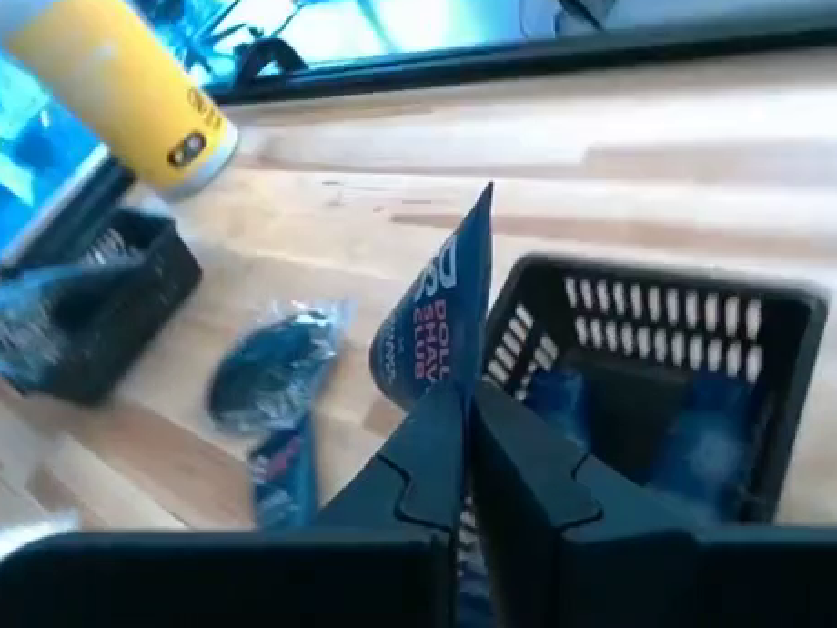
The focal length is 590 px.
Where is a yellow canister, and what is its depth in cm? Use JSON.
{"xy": [60, 19], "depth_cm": 45.2}
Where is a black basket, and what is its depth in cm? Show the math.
Location: (130, 315)
Endpoints: (85, 403), (169, 219)
Size in pixels = sqrt((169 - 85)**2 + (403 - 219)**2) = 202 px
True size ~ 14.7 cm
Depth = focal length * true size / size in pixels = 590 * 14.7 / 202 = 42.9 cm
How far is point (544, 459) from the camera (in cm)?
7.3
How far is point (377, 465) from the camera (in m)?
0.072
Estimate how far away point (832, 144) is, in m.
0.277
